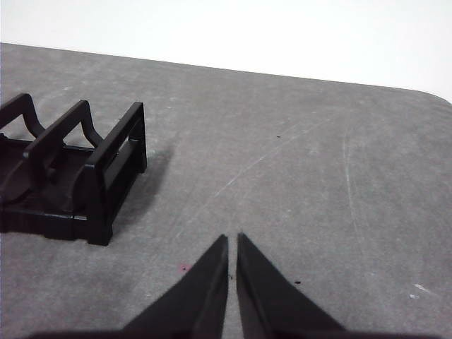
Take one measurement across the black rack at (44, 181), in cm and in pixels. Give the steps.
Actual size ≈ 12.4 cm
Edges: (65, 239), (75, 104)
Apparent size = sqrt((75 - 65)^2 + (239 - 104)^2) = 135 px
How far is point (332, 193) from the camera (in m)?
0.36
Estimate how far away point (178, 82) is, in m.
0.60
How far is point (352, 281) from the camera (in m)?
0.26
